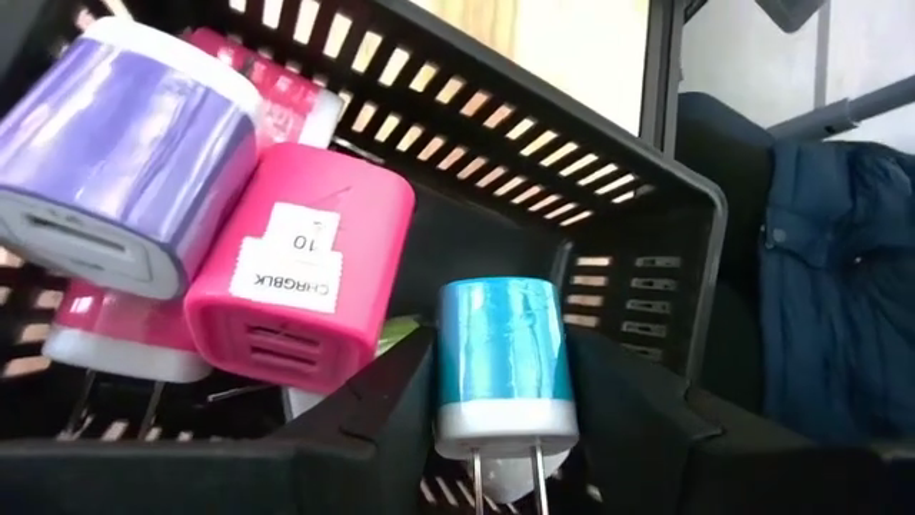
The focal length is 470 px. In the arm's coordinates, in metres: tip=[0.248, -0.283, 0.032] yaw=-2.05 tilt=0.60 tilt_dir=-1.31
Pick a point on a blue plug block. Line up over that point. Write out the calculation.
Blue plug block: at (501, 336)
Spot straight below the gripper: (504, 342)
Gap right in the picture ≈ -0.009 m
Gap up in the picture ≈ 0.003 m
Picture right, in the arm's axes = (cos(yaw), sin(yaw)) = (cos(-2.05), sin(-2.05)) = (-0.461, -0.887)
Picture up, in the arm's axes = (-sin(yaw), cos(yaw)) = (0.887, -0.461)
Move = gap right × picture right + gap up × picture up = -0.009 × (-0.461, -0.887) + 0.003 × (0.887, -0.461) = (0.007, 0.007) m
Target = tip + move = (0.248, -0.283) + (0.007, 0.007) = (0.255, -0.276) m
Length of the move = √(0.007² + 0.007²) = 0.010 m
Already lined up (within 0.02 m)? 0.010 < 0.02, so yes
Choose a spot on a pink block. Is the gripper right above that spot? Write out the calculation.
Pink block: at (302, 272)
Spot straight below the gripper: (504, 342)
Gap right in the picture ≈ -0.047 m
Gap up in the picture ≈ 0.016 m
Picture right, in the arm's axes = (cos(yaw), sin(yaw)) = (cos(-2.05), sin(-2.05)) = (-0.461, -0.887)
Picture up, in the arm's axes = (-sin(yaw), cos(yaw)) = (0.887, -0.461)
Move = gap right × picture right + gap up × picture up = -0.047 × (-0.461, -0.887) + 0.016 × (0.887, -0.461) = (0.036, 0.034) m
Target = tip + move = (0.248, -0.283) + (0.036, 0.034) = (0.284, -0.249) m
Length of the move = √(0.036² + 0.034²) = 0.050 m
Lined up (within 0.02 m)? 0.050 ≥ 0.02, so no
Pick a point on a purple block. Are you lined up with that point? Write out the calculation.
Purple block: at (122, 149)
Spot straight below the gripper: (504, 342)
Gap right in the picture ≈ -0.073 m
Gap up in the picture ≈ 0.033 m
Picture right, in the arm's axes = (cos(yaw), sin(yaw)) = (cos(-2.05), sin(-2.05)) = (-0.461, -0.887)
Picture up, in the arm's axes = (-sin(yaw), cos(yaw)) = (0.887, -0.461)
Move = gap right × picture right + gap up × picture up = -0.073 × (-0.461, -0.887) + 0.033 × (0.887, -0.461) = (0.063, 0.050) m
Target = tip + move = (0.248, -0.283) + (0.063, 0.050) = (0.311, -0.233) m
Length of the move = √(0.063² + 0.050²) = 0.080 m
Lined up (within 0.02 m)? 0.080 ≥ 0.02, so no
